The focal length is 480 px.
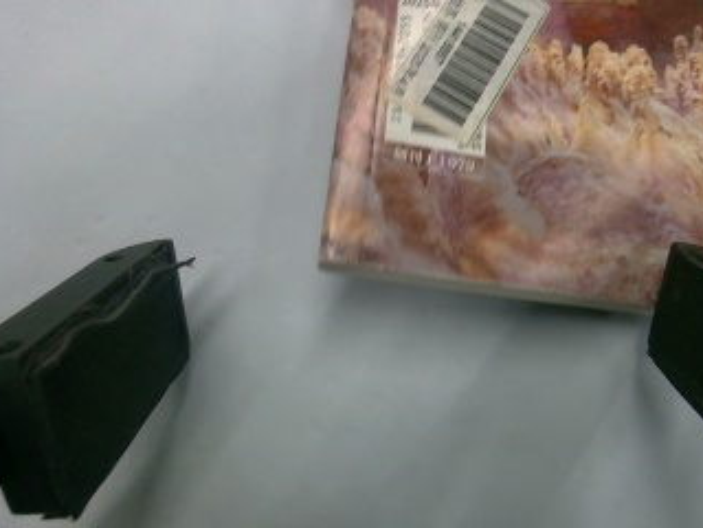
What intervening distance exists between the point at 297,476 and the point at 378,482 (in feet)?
0.052

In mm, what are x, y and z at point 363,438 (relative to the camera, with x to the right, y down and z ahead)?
(3, 35, 95)

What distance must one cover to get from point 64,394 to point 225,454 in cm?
4.0

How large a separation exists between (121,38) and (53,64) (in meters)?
0.017

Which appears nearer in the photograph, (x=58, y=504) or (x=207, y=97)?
(x=58, y=504)

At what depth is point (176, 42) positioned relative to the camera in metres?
0.125

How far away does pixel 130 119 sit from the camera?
0.386ft

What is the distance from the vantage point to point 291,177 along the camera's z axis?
0.371ft

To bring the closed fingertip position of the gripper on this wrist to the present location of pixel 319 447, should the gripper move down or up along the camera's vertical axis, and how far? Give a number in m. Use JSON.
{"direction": "down", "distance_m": 0.034}

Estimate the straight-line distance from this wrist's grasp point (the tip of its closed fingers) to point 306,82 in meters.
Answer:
0.057

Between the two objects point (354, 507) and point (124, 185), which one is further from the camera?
point (124, 185)

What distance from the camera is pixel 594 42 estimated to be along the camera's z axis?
0.374 feet

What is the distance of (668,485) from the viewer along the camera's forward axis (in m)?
0.092

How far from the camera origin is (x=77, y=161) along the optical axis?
0.114 metres

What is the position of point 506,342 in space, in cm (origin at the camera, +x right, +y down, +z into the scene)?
(3.4, 1.7, 10.1)

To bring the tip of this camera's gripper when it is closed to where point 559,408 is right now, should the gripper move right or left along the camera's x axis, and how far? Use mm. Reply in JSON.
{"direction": "right", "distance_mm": 25}

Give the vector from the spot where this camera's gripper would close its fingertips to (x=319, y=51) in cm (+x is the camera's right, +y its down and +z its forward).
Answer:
(-2.7, -5.7, 1.4)

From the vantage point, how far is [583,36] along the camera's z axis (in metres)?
0.114

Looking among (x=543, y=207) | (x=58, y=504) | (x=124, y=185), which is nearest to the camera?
(x=58, y=504)

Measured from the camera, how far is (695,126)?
98 millimetres

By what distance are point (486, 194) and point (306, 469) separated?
65 millimetres

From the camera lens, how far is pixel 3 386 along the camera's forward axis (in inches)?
2.27

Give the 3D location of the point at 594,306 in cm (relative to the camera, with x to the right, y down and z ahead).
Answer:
(5.1, 0.9, 9.6)

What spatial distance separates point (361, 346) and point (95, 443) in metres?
0.050

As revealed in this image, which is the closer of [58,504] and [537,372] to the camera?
[58,504]

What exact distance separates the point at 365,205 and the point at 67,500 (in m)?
0.066

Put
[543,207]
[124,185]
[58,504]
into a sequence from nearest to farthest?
[58,504], [543,207], [124,185]
